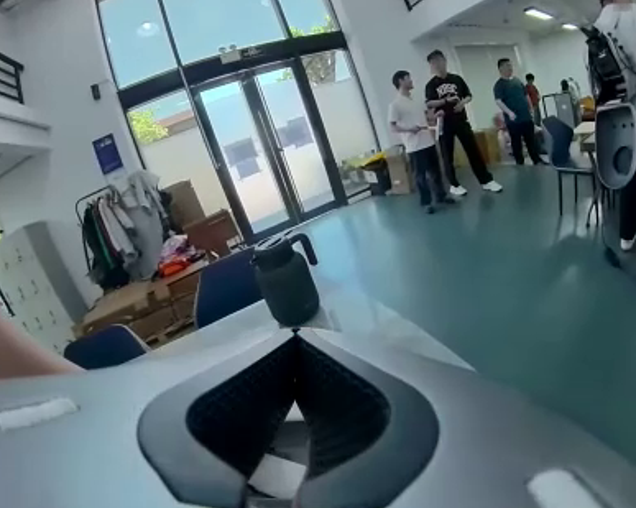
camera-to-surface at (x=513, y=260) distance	1.53 m
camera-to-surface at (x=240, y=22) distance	2.34 m
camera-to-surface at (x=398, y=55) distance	2.91 m
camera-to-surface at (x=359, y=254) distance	2.33 m
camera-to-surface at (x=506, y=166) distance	2.94 m
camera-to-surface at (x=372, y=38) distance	2.72 m
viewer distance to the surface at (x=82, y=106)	1.85 m
